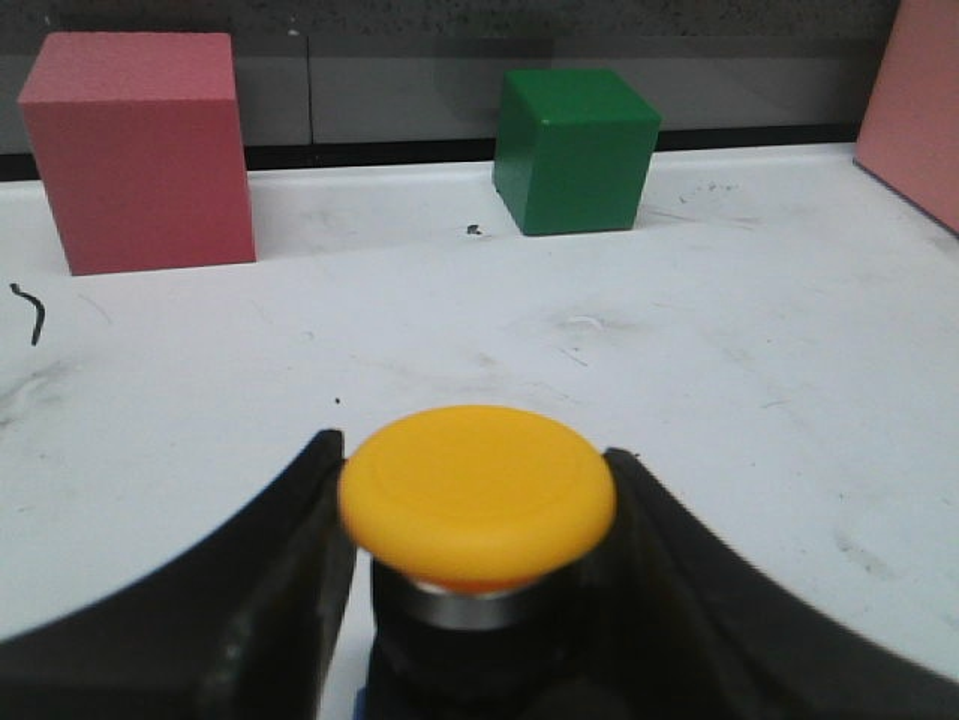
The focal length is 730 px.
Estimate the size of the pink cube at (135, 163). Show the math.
True span: about 8.0 cm
Edges: (122, 34), (146, 269)
Span in the image = sqrt((146 - 122)^2 + (269 - 34)^2) = 236 px
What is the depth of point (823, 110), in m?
0.38
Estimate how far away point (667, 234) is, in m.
0.31
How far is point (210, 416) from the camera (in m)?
0.20
